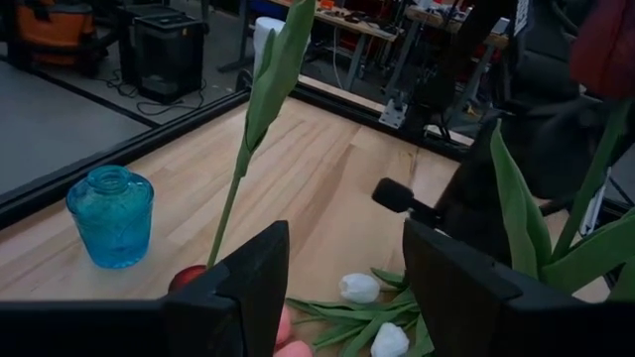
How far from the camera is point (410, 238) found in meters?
0.10

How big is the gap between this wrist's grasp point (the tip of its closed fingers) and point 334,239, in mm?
333

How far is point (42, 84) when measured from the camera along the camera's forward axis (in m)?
2.06

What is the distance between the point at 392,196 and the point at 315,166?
25.2cm

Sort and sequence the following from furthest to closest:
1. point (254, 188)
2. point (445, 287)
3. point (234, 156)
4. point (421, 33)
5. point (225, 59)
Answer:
point (225, 59) > point (421, 33) > point (234, 156) > point (254, 188) > point (445, 287)

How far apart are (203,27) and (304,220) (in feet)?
7.80

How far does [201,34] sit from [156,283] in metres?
2.45

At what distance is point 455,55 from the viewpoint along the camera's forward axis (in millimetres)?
600

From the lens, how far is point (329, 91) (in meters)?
0.84

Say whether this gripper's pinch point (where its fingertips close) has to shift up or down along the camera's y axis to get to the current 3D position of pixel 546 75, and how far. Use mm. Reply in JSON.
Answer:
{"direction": "up", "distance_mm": 114}

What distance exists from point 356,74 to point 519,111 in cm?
321.3

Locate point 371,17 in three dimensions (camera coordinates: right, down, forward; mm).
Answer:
(450, -1419, 2763)

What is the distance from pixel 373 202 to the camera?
0.53 m

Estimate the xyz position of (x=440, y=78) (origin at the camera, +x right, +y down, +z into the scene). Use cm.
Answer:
(24.6, -20.9, 65.2)

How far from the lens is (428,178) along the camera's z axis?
2.063 ft

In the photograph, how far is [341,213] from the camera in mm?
483

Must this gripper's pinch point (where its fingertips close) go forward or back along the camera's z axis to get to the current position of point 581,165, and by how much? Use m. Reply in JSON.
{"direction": "forward", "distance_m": 0.128}

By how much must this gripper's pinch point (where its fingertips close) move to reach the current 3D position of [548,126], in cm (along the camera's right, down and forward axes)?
(16.3, -6.1, 13.1)

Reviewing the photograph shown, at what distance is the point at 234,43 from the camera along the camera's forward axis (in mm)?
3576

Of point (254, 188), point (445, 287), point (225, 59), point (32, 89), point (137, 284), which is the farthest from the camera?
point (225, 59)

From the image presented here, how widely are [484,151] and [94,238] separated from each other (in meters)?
0.37

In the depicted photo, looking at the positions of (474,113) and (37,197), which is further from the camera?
(474,113)

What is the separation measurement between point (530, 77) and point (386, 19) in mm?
2874

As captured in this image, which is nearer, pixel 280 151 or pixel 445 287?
pixel 445 287

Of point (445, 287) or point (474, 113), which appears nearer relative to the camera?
point (445, 287)

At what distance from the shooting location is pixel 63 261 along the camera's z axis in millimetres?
319

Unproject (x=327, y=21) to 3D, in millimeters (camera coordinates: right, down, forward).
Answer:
(64, -1233, 2463)
